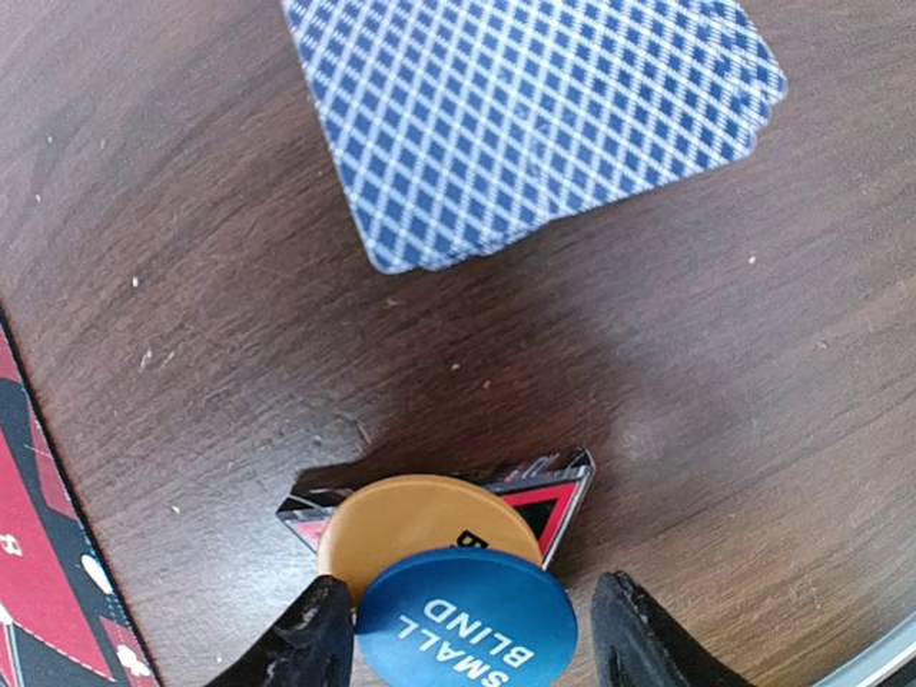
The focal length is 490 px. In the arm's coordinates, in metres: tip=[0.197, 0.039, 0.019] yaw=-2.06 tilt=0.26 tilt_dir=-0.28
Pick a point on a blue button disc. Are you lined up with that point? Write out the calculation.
Blue button disc: pixel (452, 616)
Where the gripper would land: (472, 600)
Gap right in the picture ≈ -0.003 m
Gap up in the picture ≈ 0.002 m
Picture right, in the arm's axes = (cos(yaw), sin(yaw)) = (cos(-2.06), sin(-2.06)) = (-0.470, -0.883)
Picture up, in the arm's axes = (-sin(yaw), cos(yaw)) = (0.883, -0.470)
Move = gap right · picture right + gap up · picture up = -0.003 · (-0.470, -0.883) + 0.002 · (0.883, -0.470) = (0.003, 0.002) m
Goal = tip + move = (0.197, 0.039) + (0.003, 0.002) = (0.200, 0.041) m
Length of the move = √(0.003² + 0.002²) = 0.004 m
Lined up (within 0.02 m)? 0.004 < 0.02, so yes
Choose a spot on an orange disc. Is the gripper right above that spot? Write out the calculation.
Orange disc: pixel (398, 518)
Where the gripper would land: (472, 600)
Gap right in the picture ≈ -0.014 m
Gap up in the picture ≈ 0.022 m
Picture right, in the arm's axes = (cos(yaw), sin(yaw)) = (cos(-2.06), sin(-2.06)) = (-0.470, -0.883)
Picture up, in the arm's axes = (-sin(yaw), cos(yaw)) = (0.883, -0.470)
Move = gap right · picture right + gap up · picture up = -0.014 · (-0.470, -0.883) + 0.022 · (0.883, -0.470) = (0.026, 0.002) m
Goal = tip + move = (0.197, 0.039) + (0.026, 0.002) = (0.223, 0.041) m
Length of the move = √(0.026² + 0.002²) = 0.026 m
Lined up (within 0.02 m)? 0.026 ≥ 0.02, so no
